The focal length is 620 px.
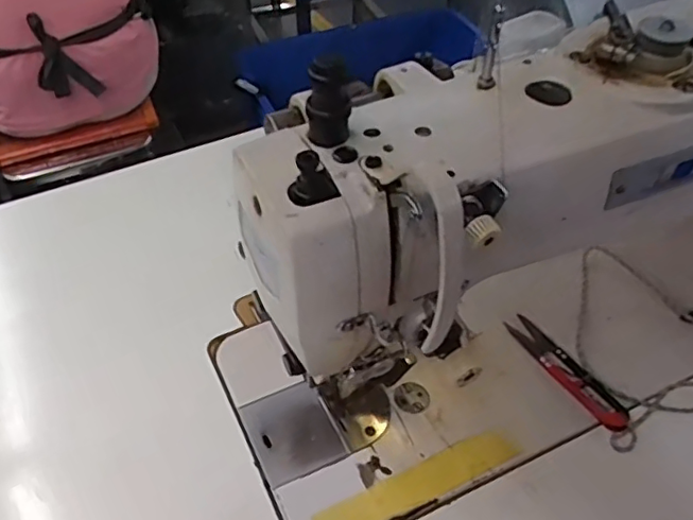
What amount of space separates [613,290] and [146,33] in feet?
3.030

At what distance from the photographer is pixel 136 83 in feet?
3.636

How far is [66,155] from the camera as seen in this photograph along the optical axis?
110.6 cm

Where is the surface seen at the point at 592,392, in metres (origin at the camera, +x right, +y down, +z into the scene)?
(0.170, 0.092, 0.446)

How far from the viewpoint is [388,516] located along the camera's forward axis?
1.278ft

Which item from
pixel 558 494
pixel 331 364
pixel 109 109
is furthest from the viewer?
pixel 109 109

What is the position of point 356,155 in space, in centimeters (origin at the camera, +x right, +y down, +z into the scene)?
(0.4, -4.6, 27.5)

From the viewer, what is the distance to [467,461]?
41.6cm

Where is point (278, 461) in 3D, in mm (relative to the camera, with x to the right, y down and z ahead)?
(-45, 134, 412)

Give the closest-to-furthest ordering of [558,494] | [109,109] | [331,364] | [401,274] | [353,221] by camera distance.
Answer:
[353,221] < [401,274] < [331,364] < [558,494] < [109,109]

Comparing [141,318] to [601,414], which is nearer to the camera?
[601,414]

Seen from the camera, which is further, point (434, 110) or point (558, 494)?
point (558, 494)

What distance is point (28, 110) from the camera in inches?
40.12

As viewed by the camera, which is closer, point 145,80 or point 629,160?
point 629,160

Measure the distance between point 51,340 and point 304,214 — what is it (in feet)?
1.053

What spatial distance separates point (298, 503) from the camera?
0.393 meters

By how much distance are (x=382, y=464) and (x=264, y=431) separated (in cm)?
8.2

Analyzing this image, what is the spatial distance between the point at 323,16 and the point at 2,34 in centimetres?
140.1

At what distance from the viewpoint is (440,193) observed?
23.1cm

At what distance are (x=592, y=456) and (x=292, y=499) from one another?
0.646 feet

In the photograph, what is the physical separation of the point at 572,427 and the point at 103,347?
13.75 inches

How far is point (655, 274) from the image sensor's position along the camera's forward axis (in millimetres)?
488

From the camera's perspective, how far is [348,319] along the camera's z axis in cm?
29.8
